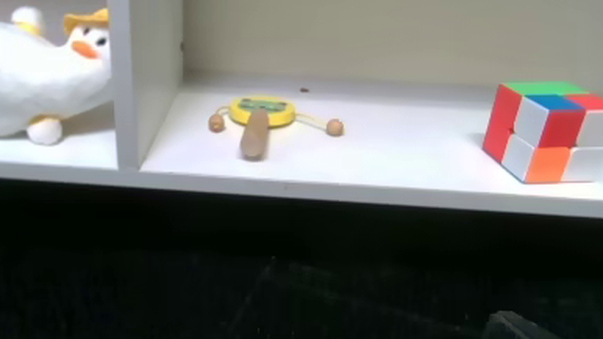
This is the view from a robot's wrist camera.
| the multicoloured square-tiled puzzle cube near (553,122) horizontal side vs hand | Right. |
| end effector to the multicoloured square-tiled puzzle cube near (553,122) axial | 8 in. |
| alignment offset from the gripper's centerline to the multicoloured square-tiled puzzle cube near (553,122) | Right 7 in, then down 2 in. |
